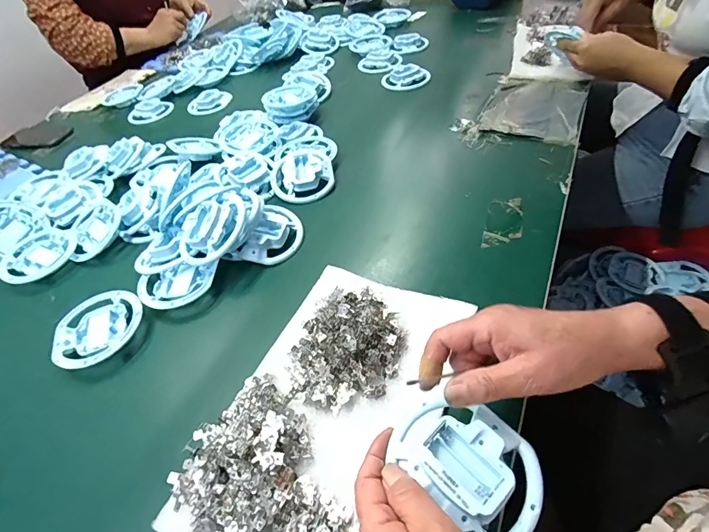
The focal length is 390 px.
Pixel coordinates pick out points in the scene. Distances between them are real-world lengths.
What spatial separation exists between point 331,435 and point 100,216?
0.52 metres

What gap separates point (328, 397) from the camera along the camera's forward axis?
1.201 ft

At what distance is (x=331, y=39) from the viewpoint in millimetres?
1065

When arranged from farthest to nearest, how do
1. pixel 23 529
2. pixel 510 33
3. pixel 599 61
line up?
1. pixel 510 33
2. pixel 599 61
3. pixel 23 529

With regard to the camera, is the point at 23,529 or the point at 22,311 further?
the point at 22,311

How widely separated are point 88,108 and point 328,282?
0.97 meters

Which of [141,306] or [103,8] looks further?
[103,8]

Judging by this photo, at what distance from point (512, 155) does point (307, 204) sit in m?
0.34

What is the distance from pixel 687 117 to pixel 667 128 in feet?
0.49

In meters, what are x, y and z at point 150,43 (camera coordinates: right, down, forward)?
(-0.602, -0.656, 1.151)

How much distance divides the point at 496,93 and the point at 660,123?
29.6 cm

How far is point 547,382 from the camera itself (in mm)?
265

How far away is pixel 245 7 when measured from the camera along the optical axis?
1.30 m

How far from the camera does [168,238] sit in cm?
56.5

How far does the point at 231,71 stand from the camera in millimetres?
1046

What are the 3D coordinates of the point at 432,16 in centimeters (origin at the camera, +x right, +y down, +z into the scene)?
(22.6, -71.9, 112.5)

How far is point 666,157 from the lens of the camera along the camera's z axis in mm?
715

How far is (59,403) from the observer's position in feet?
1.43

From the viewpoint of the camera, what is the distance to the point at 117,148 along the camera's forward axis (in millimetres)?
741

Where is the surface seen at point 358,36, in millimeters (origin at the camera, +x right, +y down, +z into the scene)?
(12, -624, 1061)

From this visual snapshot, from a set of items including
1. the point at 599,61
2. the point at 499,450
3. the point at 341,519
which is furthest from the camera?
the point at 599,61

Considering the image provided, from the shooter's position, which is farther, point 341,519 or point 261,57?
point 261,57

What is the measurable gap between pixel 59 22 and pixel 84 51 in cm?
7.8
